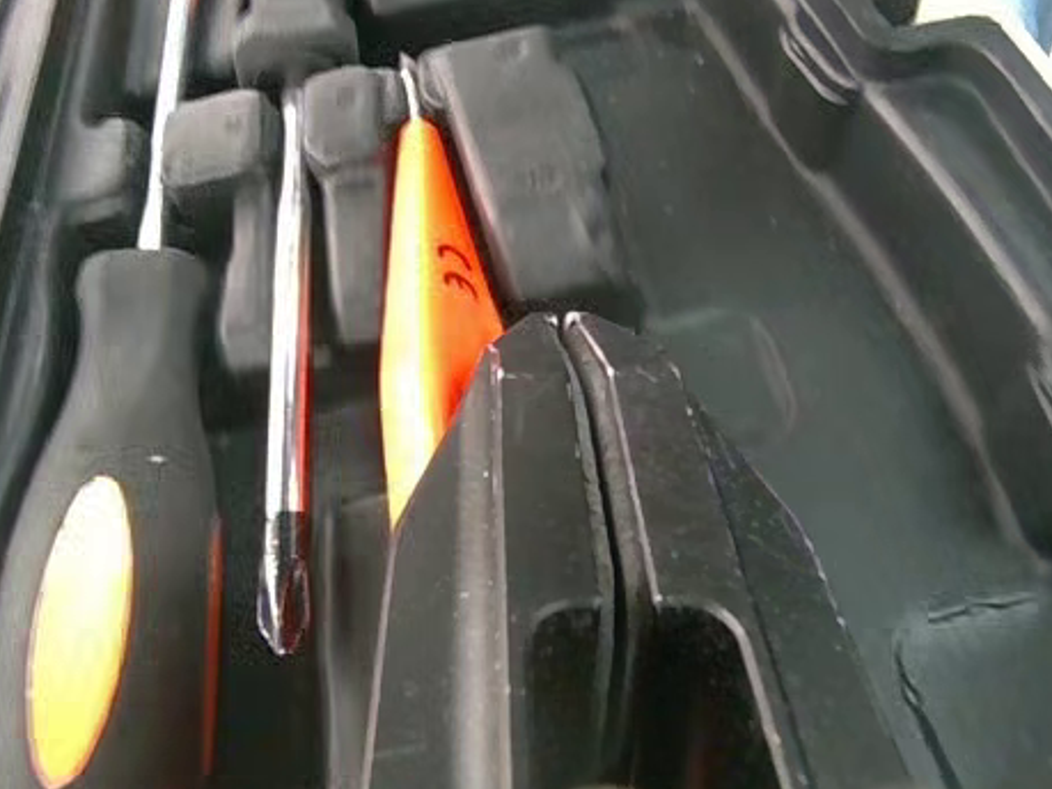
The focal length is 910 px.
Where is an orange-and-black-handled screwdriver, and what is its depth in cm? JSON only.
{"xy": [438, 319], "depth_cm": 10.9}
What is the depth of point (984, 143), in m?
0.114
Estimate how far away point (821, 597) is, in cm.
6.0
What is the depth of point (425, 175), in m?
0.128
